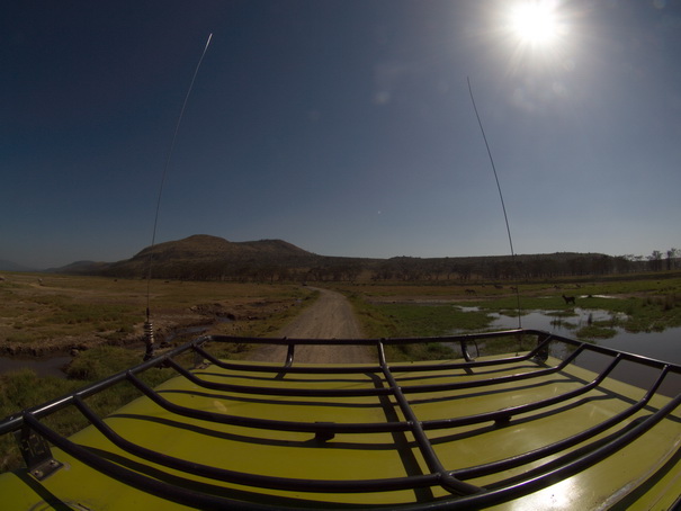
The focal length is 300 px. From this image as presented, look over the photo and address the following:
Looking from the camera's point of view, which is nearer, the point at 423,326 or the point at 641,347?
the point at 641,347

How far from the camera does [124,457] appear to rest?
5.04ft

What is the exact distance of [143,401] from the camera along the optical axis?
7.34 feet

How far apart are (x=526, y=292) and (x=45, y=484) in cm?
7537

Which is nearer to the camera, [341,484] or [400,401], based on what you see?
[341,484]

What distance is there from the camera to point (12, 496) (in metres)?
1.24

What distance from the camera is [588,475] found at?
1.46 metres

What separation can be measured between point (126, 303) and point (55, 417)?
37797 mm

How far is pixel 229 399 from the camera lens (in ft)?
7.47

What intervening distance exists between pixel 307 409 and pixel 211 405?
2.34 ft

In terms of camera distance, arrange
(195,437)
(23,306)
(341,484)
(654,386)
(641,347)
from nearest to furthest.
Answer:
(341,484) → (195,437) → (654,386) → (641,347) → (23,306)

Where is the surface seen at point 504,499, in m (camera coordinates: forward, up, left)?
(1.05, -0.86, -0.58)

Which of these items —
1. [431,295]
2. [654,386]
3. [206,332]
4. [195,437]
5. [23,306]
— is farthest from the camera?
[431,295]

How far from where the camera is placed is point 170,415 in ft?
6.47

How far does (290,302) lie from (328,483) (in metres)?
43.0

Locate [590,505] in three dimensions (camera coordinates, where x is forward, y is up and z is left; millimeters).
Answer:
(1288, -1088, -1086)

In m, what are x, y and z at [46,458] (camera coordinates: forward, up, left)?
(1.43, -0.98, 1.42)

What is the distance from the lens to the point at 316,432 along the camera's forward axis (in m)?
1.51

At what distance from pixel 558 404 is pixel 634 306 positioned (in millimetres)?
39100

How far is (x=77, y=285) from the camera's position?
7056 cm

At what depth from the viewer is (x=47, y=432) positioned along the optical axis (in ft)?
4.29

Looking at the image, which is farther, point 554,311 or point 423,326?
point 554,311

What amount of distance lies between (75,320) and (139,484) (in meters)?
31.5
